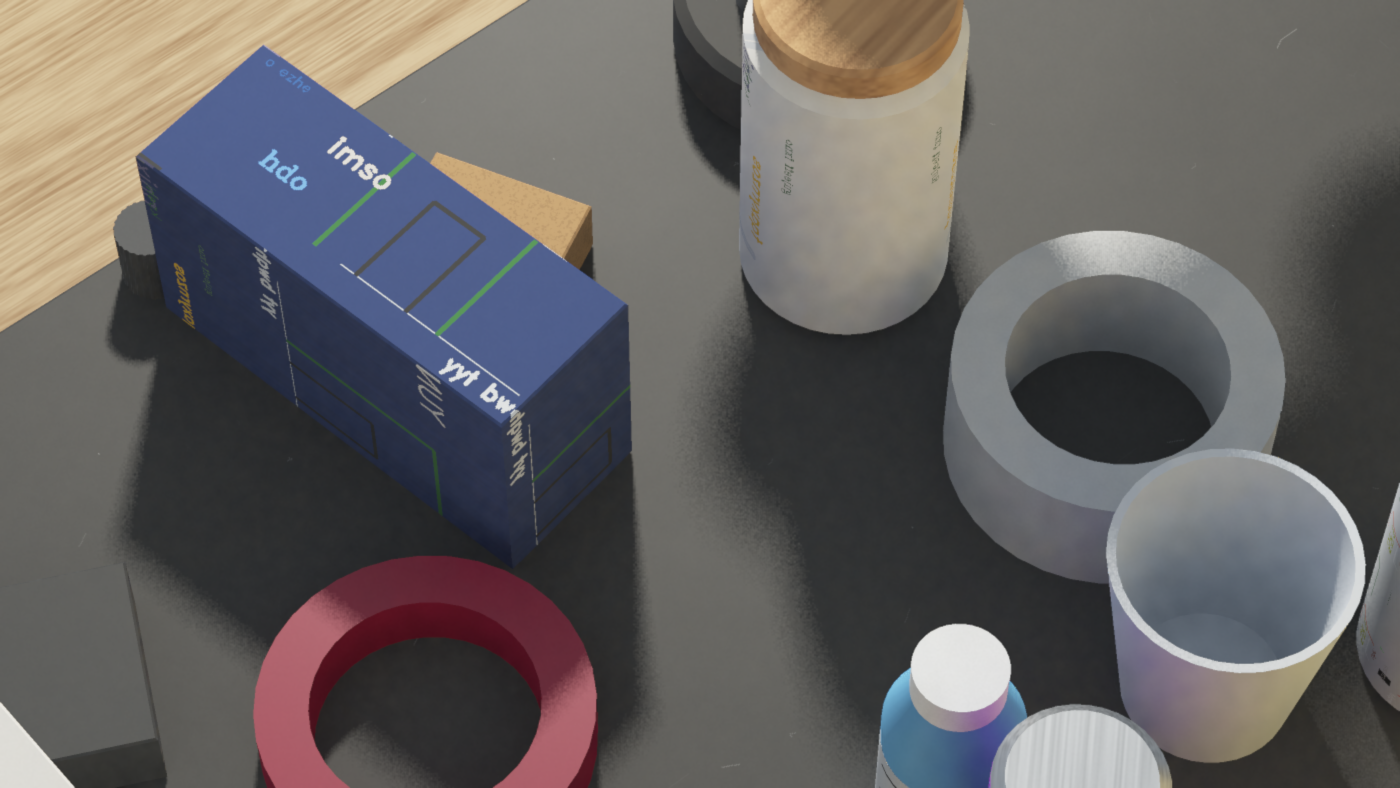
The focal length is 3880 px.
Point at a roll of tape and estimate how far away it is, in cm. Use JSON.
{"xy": [1085, 313], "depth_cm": 134.3}
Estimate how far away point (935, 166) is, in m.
1.296
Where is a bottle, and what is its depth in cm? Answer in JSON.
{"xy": [948, 712], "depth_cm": 116.3}
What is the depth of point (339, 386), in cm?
131.0
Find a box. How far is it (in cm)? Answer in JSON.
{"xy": [390, 304], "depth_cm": 126.3}
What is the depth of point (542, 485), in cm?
129.4
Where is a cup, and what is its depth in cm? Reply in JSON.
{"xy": [1227, 597], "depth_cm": 129.5}
